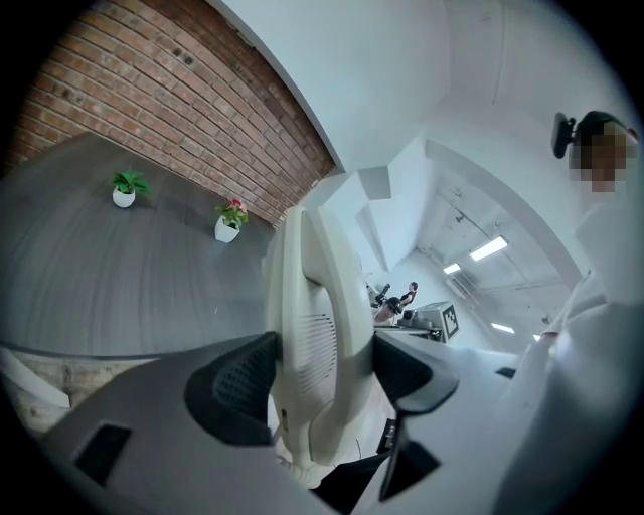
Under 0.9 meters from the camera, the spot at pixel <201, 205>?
yep
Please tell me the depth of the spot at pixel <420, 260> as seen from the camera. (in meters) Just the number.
5.29
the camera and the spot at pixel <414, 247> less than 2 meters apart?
nope
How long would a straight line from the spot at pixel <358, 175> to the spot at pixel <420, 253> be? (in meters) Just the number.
5.59
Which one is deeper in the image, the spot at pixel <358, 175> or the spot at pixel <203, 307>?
spot at pixel <358, 175>
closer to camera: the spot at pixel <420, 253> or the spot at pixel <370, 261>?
spot at pixel <370, 261>
